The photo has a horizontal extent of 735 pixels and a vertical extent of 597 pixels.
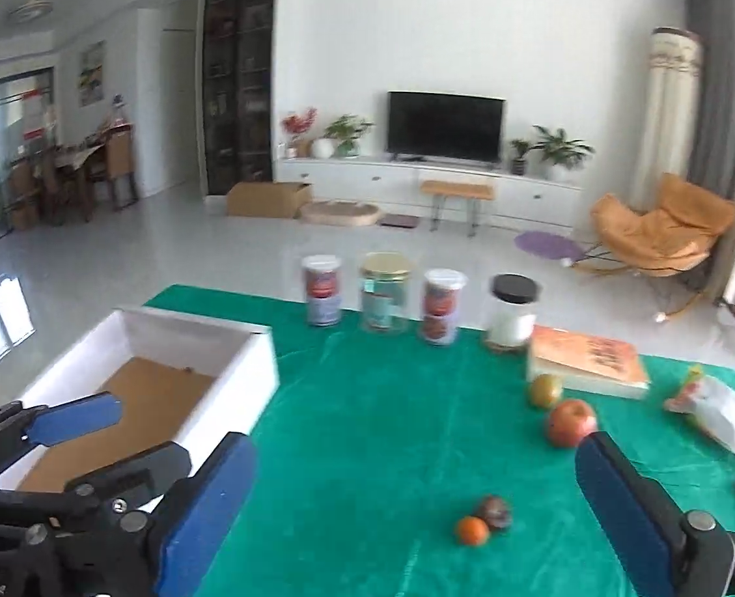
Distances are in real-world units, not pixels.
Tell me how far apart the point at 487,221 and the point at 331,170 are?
121.0 centimetres

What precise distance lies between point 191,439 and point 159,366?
29.0cm

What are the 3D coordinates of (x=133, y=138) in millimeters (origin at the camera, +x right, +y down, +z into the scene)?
(-2526, -1712, 3508)

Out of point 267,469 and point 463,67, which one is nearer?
point 267,469

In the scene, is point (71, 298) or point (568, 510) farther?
point (71, 298)

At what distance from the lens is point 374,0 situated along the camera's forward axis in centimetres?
240.3

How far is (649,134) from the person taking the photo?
79.81 inches

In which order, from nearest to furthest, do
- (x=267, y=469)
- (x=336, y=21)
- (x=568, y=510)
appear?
(x=568, y=510) → (x=267, y=469) → (x=336, y=21)

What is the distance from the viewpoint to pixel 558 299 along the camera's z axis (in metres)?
1.802

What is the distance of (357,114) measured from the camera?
2840 millimetres

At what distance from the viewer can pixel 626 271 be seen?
2.084 meters

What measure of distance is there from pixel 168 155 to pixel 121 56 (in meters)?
1.359

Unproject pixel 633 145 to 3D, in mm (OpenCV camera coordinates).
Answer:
(1861, -1145, 2269)

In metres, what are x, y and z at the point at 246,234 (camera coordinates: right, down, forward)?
(-0.847, -0.450, 2.686)

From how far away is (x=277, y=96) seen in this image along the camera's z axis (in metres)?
2.825

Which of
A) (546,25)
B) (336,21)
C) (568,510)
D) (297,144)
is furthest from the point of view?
(297,144)

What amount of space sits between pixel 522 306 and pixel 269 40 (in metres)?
3.087

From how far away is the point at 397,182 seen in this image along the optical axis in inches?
110.78

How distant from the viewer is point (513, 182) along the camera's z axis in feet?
8.399

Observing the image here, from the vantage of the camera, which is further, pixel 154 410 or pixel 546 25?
pixel 546 25

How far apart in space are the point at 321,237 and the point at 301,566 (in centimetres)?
234.3

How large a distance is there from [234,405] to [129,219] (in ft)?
11.917

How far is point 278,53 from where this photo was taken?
2685 mm
